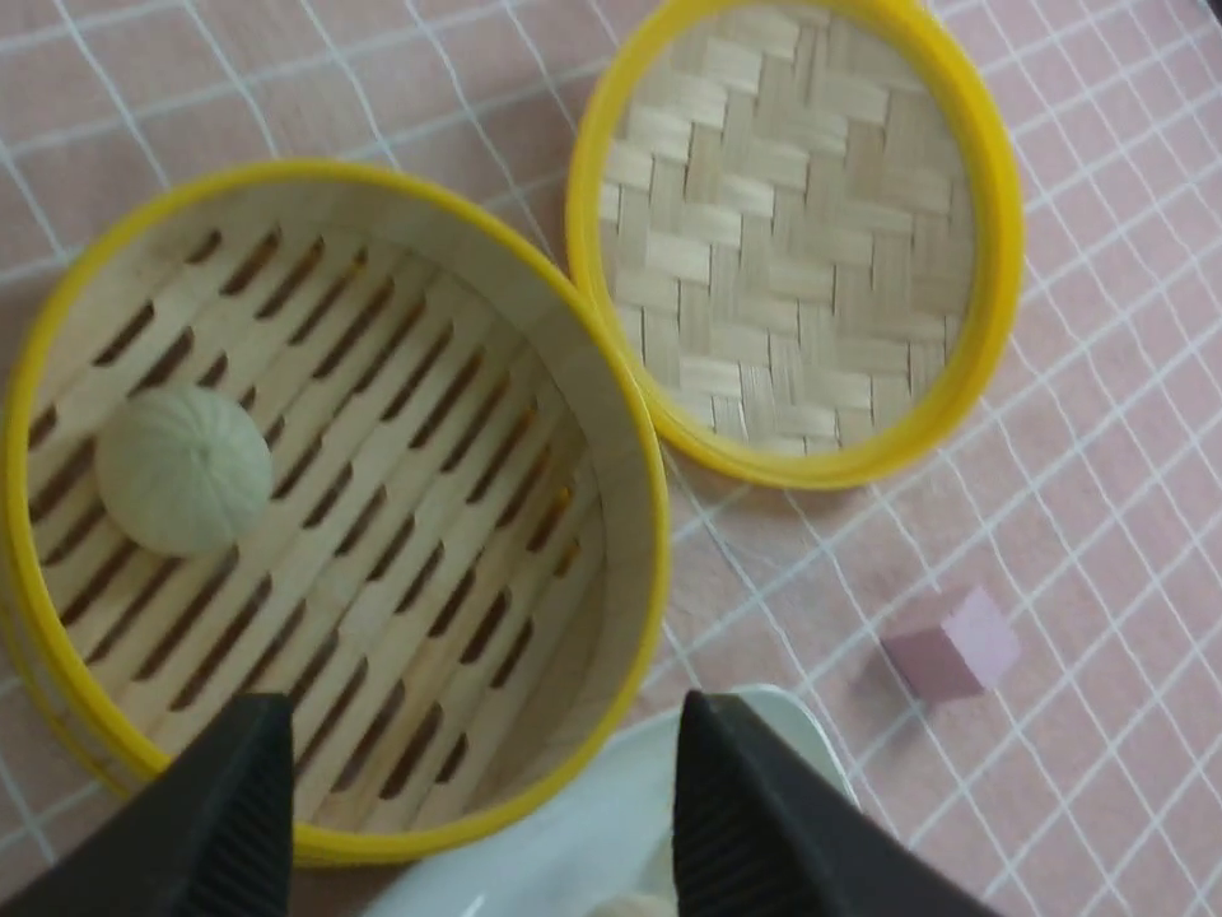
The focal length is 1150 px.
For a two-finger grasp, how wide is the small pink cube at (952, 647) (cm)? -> Maybe 4.9 cm.
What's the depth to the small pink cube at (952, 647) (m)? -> Approximately 0.485 m.
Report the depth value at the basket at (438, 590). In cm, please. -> Somewhere near 39.8 cm.
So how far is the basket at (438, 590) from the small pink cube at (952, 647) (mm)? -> Straight line: 235 mm.
